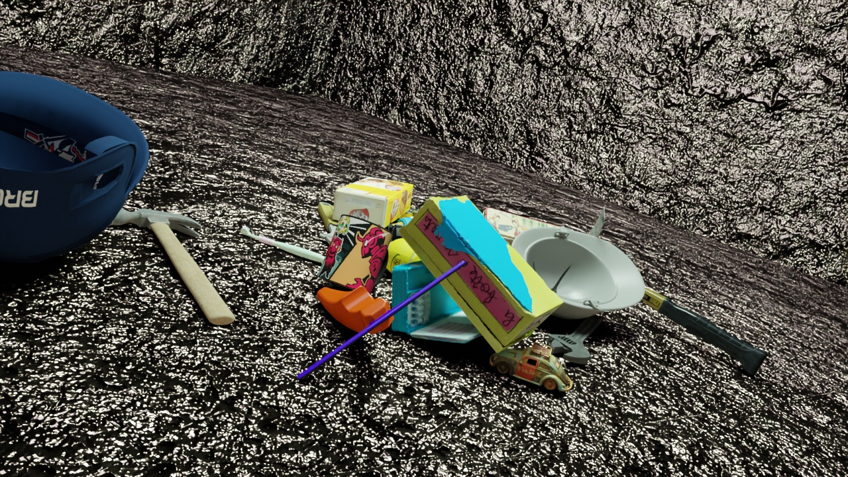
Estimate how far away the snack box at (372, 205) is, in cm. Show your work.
Opposite edges: (334, 195), (410, 207)
True span parallel to the image plane ≈ 16.2 cm
Span in pixels = sqrt((410 - 334)^2 + (207 - 195)^2) = 77 px
Focal length ≈ 610 px
Distance from the camera = focal length * true span / span in pixels = 610 * 16.2 / 77 = 128.3 cm
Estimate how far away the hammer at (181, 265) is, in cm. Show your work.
Opposite edges: (121, 209), (234, 321)
True span parallel to the image plane ≈ 21.5 cm
Span in pixels = sqrt((234 - 121)^2 + (321 - 209)^2) = 159 px
Distance from the camera = focal length * true span / span in pixels = 610 * 21.5 / 159 = 82.5 cm
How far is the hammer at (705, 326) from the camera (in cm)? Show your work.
Opposite edges: (642, 298), (761, 365)
True span parallel to the image plane ≈ 25.9 cm
Span in pixels = sqrt((761 - 642)^2 + (365 - 298)^2) = 137 px
Distance from the camera = focal length * true span / span in pixels = 610 * 25.9 / 137 = 115.3 cm
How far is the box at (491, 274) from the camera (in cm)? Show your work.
Opposite edges: (422, 204), (532, 331)
True span parallel to the image plane ≈ 23.5 cm
Span in pixels = sqrt((532 - 422)^2 + (331 - 204)^2) = 168 px
Distance from the camera = focal length * true span / span in pixels = 610 * 23.5 / 168 = 85.3 cm
